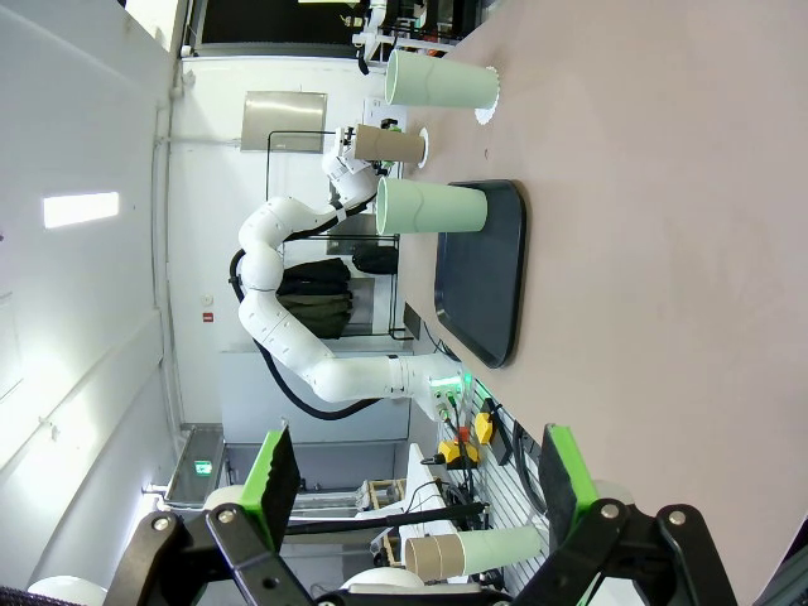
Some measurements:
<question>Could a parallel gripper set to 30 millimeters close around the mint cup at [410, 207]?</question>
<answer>no</answer>
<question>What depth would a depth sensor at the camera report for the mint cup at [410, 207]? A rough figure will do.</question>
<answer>634 millimeters</answer>
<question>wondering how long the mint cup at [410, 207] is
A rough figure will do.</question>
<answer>168 millimeters</answer>
